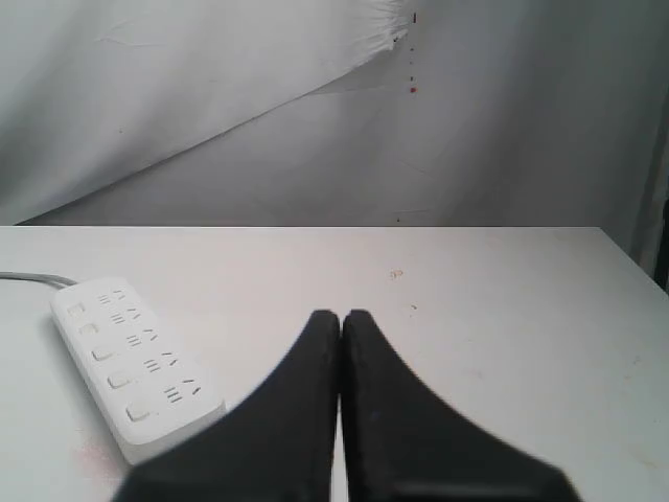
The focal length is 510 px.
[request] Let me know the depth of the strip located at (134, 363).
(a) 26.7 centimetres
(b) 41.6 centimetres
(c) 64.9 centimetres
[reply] b
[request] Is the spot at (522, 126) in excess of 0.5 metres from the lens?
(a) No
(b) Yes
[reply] b
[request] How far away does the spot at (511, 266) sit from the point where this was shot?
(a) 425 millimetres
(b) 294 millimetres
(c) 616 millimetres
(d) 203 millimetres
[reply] c
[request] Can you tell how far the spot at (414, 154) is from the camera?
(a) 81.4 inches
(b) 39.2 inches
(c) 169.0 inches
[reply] b
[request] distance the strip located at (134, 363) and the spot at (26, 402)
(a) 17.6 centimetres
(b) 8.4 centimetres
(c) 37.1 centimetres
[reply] b
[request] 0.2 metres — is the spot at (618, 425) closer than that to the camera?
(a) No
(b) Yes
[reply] a
